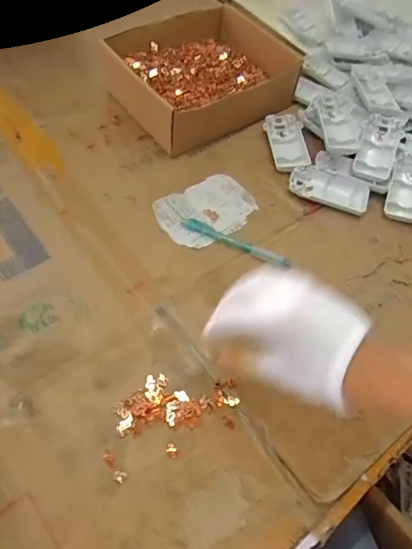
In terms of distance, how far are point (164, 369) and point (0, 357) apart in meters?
0.149

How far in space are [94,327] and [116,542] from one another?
0.595 feet

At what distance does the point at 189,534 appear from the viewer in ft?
1.178

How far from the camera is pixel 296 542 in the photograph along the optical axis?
0.366m

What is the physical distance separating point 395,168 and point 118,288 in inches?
14.88

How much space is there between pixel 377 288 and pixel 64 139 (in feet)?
1.355

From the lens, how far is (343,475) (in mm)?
395

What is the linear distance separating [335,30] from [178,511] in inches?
27.87

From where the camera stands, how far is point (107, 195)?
524 millimetres

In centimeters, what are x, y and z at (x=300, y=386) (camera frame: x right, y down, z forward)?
(6.8, 8.1, 33.0)

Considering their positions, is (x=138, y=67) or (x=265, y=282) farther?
(x=138, y=67)

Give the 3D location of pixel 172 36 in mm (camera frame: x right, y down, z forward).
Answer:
(-48, -336, 641)

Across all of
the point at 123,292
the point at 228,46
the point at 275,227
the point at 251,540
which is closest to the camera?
the point at 251,540

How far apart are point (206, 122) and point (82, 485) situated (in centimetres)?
41.0

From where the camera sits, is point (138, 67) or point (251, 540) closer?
point (251, 540)

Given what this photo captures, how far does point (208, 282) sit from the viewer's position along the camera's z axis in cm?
47.7

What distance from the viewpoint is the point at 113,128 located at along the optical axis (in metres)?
0.587

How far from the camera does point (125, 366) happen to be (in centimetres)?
41.9

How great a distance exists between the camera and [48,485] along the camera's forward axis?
36.4 cm

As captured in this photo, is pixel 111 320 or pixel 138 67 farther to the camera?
pixel 138 67

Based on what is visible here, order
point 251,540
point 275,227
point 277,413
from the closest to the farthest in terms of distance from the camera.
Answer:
point 251,540 < point 277,413 < point 275,227

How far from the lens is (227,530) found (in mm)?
363

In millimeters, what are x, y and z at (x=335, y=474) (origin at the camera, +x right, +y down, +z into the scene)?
(111, 172, 394)
